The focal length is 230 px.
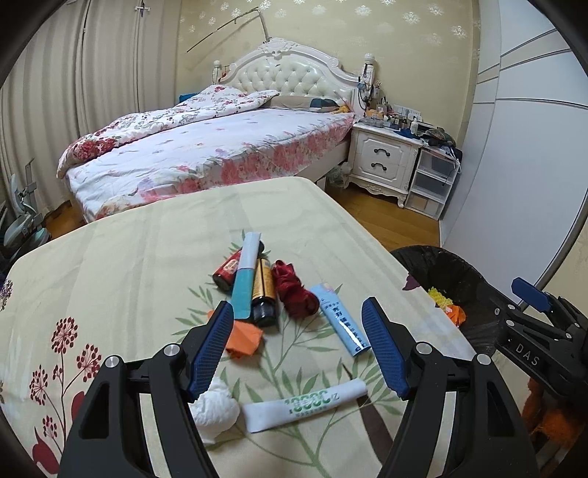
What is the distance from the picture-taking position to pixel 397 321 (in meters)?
0.201

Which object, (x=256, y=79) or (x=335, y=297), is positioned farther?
(x=256, y=79)

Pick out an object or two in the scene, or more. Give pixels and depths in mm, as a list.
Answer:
- blue tube (342, 320): 192 mm
- white packet (305, 403): 135 mm
- table (129, 257): 244 mm
- teal tube (244, 279): 205 mm
- white wad (217, 406): 112 mm
- orange scrap (244, 336): 175 mm

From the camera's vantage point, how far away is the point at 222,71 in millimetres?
1997

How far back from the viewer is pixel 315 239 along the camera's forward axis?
0.956 ft

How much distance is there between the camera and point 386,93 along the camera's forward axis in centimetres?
150.4

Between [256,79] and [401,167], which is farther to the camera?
[256,79]

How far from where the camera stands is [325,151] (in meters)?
1.188

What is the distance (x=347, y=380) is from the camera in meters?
0.159

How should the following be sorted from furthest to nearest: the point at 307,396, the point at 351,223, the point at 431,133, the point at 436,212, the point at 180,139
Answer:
the point at 436,212 → the point at 431,133 → the point at 180,139 → the point at 351,223 → the point at 307,396

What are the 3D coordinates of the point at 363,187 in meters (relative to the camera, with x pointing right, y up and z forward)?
(0.525, 0.471, 1.697)

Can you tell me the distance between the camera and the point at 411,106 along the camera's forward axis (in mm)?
1466

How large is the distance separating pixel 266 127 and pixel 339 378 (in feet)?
3.466

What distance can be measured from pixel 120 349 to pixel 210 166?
53.6cm

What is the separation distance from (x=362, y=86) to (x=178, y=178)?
1.757 meters

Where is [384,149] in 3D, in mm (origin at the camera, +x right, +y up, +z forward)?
(629, 710, 1441)

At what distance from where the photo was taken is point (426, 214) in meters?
1.585

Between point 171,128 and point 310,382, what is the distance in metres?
1.394
